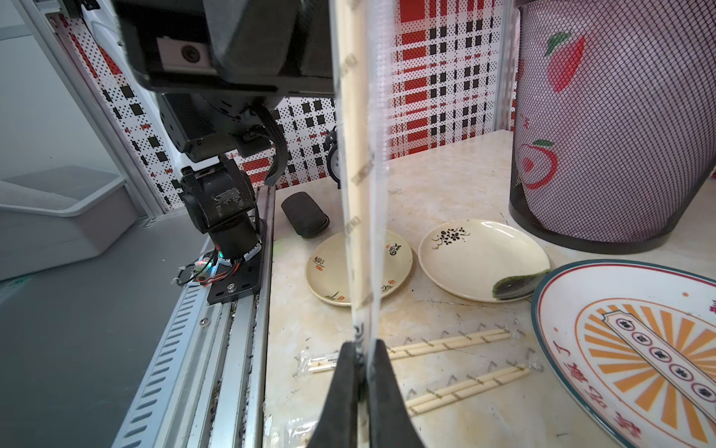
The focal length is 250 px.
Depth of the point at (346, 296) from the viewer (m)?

0.320

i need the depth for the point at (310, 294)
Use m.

0.342

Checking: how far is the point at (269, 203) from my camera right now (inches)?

23.8

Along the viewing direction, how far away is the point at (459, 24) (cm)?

67.3

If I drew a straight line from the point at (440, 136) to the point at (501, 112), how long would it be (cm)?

20.6

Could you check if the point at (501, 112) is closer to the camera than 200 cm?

yep

